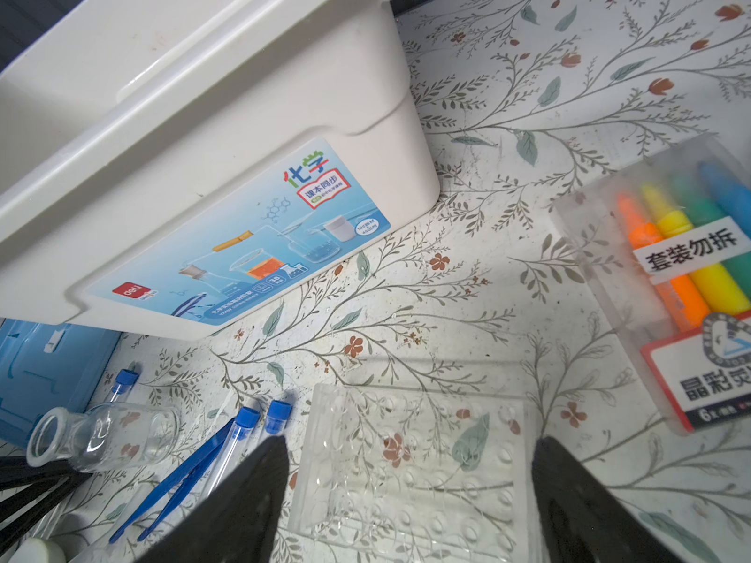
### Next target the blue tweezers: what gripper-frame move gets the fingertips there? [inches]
left 6.9 inches, down 6.2 inches and forward 3.8 inches

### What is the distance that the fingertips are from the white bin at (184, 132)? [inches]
6.1 inches

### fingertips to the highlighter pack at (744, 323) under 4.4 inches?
no

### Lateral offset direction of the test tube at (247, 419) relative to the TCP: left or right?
left

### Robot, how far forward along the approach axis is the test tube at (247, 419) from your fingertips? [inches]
4.3 inches

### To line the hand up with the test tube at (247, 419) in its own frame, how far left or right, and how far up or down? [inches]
left 4.9 inches and down 4.6 inches

